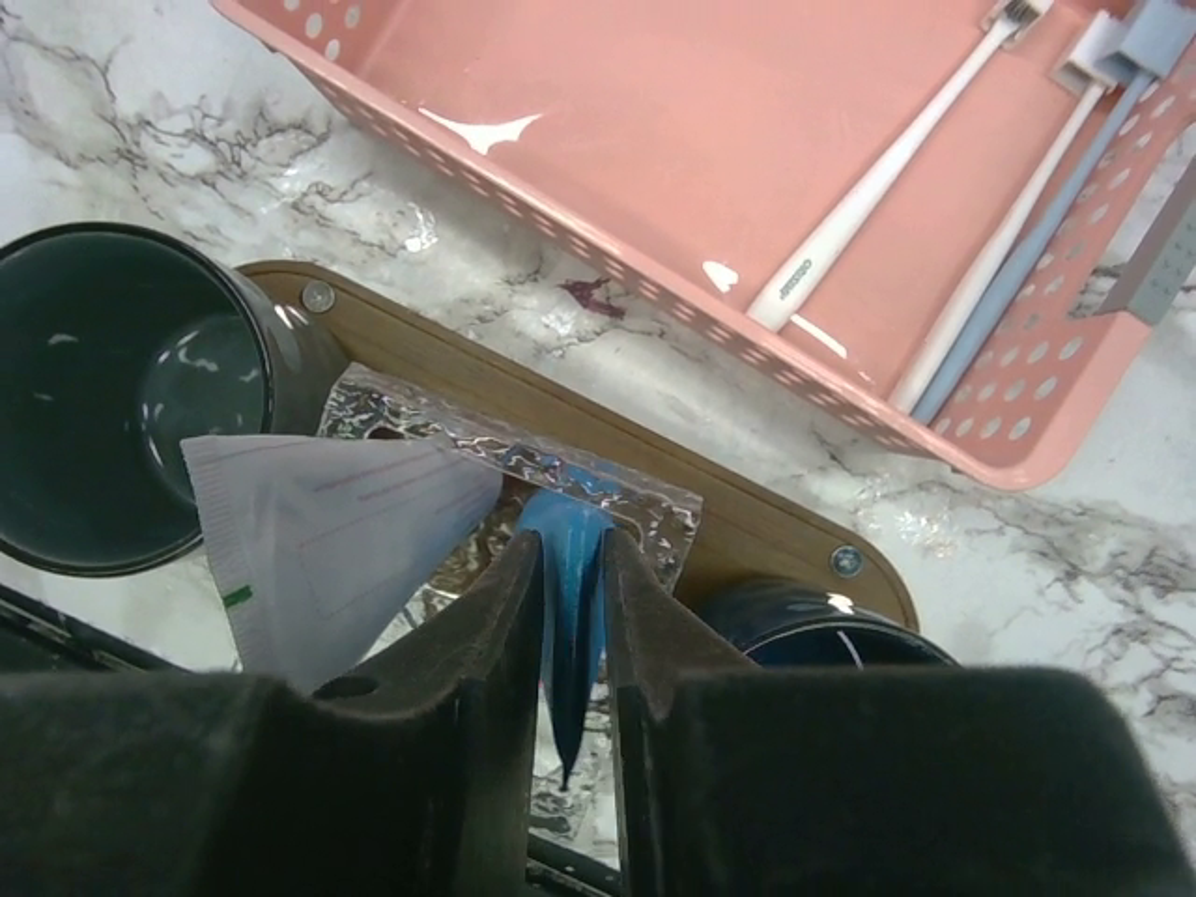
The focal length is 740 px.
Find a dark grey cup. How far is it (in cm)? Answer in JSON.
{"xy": [139, 346], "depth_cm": 24.5}
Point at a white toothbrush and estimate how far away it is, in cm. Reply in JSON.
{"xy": [791, 288], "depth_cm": 28.2}
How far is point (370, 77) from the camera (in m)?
0.293
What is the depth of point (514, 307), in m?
0.295
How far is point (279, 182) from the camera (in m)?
0.295
